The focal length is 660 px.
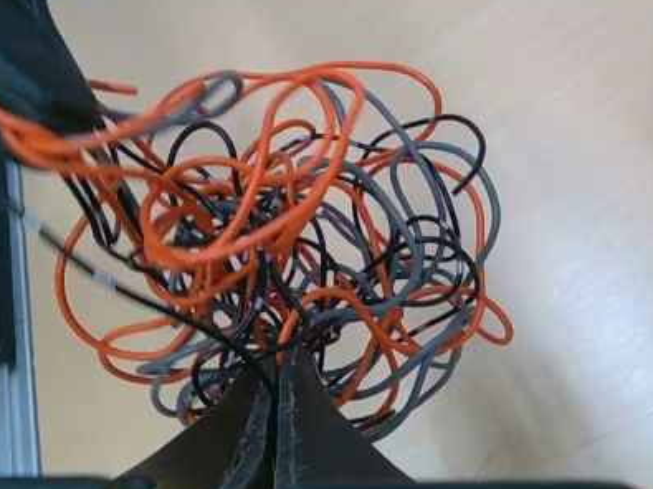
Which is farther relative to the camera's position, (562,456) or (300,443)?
(562,456)

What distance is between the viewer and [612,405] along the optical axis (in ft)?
0.726

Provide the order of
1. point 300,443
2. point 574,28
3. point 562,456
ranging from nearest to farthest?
point 300,443 < point 562,456 < point 574,28

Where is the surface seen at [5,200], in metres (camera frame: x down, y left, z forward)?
(-0.030, 0.221, 0.443)

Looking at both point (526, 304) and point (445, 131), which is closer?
point (526, 304)

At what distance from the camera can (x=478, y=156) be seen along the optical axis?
11.40 inches

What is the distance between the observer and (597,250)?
0.248 metres

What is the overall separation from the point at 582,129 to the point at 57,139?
0.223 metres

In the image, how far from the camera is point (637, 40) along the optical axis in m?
0.279

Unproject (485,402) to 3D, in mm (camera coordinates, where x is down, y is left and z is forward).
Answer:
(59, -59, 241)

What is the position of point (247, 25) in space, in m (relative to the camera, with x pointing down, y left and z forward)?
(-0.135, 0.049, 0.409)

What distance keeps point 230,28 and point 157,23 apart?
74 mm

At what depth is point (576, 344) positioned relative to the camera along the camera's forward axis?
235 millimetres

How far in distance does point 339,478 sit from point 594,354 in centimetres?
18.2

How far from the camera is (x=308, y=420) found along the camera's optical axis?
96 millimetres

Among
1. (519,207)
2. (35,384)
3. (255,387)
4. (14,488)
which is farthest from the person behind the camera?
(35,384)

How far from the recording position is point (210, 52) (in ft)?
1.361

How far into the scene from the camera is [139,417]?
31.3 cm

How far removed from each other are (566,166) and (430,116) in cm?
7.0

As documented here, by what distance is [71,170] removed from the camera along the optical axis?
0.111 metres

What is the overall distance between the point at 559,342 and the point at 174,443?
18.5 cm

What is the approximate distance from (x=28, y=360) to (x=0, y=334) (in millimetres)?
26
